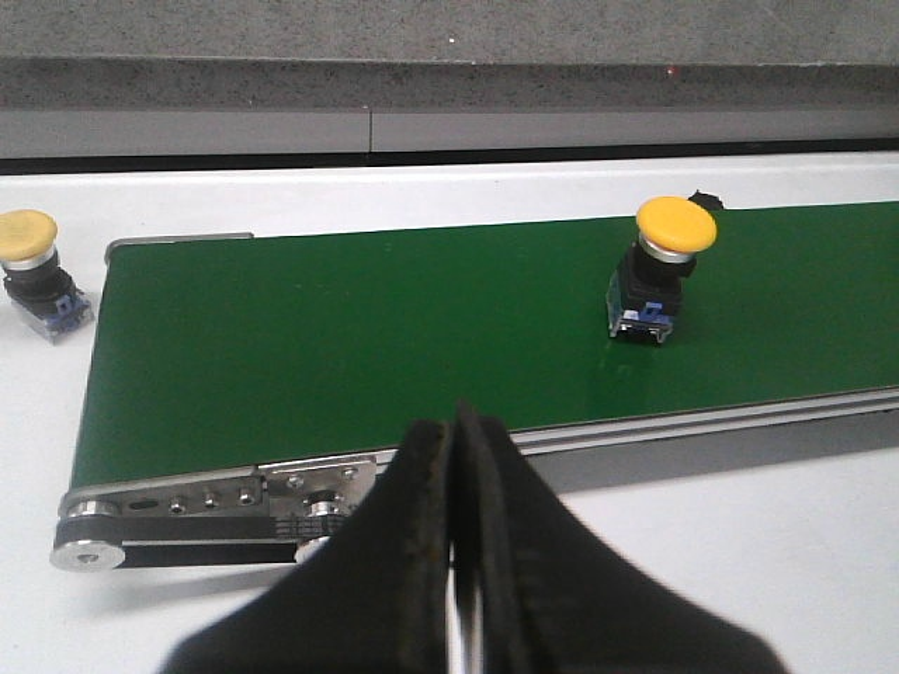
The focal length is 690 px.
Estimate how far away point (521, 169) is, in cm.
58.7
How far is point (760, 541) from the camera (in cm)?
37.5
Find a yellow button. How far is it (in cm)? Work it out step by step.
Location: (676, 223)
Edges: (638, 224), (715, 224)
Size in the image = 715 - 638 = 77 px
Real size ≈ 3.7 cm
Distance from the camera = focal length · real size / size in the image = 690 · 3.7 / 77 = 33.2 cm
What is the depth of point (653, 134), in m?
0.610
